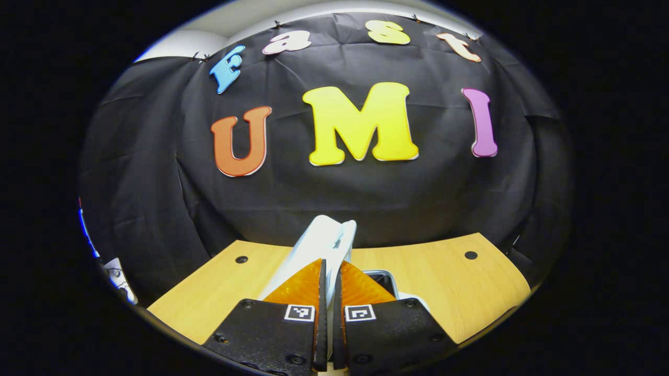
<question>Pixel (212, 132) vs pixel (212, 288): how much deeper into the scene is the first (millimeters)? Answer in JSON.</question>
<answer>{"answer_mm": 220}</answer>
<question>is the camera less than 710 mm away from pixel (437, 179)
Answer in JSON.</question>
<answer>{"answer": true}</answer>
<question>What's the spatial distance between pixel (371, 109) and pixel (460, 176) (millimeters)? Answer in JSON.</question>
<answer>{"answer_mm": 374}</answer>
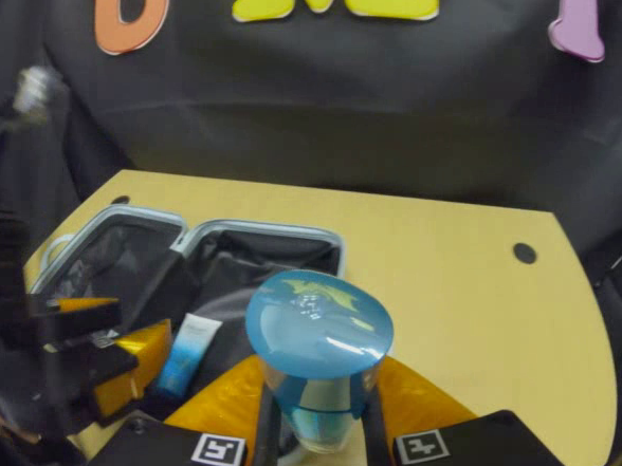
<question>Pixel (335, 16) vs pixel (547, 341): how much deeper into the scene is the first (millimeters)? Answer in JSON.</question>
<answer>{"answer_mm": 108}</answer>
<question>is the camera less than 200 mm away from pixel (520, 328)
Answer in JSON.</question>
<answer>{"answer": false}</answer>
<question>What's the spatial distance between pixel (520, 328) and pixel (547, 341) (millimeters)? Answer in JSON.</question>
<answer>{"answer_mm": 48}</answer>
